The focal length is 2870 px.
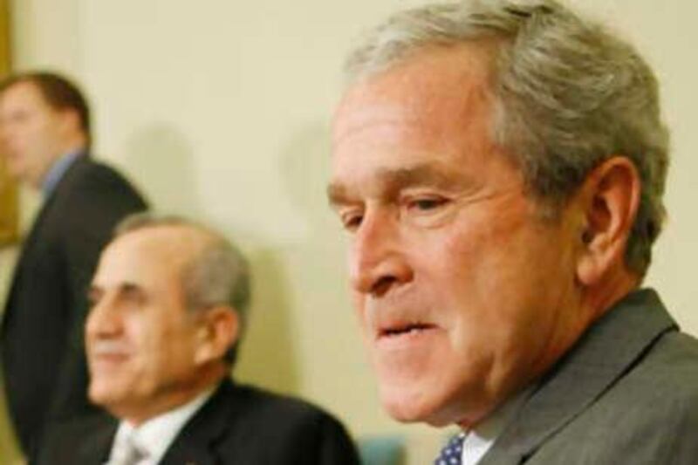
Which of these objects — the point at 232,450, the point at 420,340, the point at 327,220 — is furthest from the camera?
the point at 327,220

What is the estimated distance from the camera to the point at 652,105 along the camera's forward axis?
2322 mm

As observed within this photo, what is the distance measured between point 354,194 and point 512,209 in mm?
129

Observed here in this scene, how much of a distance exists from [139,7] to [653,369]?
574 cm

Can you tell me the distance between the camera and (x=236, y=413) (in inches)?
205

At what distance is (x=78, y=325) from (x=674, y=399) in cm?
470

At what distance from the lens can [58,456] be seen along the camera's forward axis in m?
5.51

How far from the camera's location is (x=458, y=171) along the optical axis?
87.0 inches

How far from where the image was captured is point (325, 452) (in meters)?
5.07

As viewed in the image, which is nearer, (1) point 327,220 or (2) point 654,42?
(2) point 654,42

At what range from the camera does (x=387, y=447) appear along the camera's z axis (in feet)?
19.9

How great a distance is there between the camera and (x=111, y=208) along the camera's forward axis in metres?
6.95

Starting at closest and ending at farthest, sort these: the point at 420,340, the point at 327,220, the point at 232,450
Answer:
the point at 420,340
the point at 232,450
the point at 327,220

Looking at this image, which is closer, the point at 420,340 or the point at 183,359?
the point at 420,340

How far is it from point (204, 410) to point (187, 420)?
0.04 metres

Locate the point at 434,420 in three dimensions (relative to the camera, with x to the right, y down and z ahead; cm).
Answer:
(7, 15, 227)

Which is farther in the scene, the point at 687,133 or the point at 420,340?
the point at 687,133

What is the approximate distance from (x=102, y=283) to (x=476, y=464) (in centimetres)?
339

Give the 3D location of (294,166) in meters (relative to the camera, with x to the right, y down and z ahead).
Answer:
(-0.14, -0.17, 7.14)

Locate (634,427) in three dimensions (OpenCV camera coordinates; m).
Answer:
(0.20, 0.14, 1.99)

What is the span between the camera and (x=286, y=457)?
197 inches

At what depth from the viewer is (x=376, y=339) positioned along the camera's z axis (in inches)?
90.0

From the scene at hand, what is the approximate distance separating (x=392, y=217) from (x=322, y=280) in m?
4.88
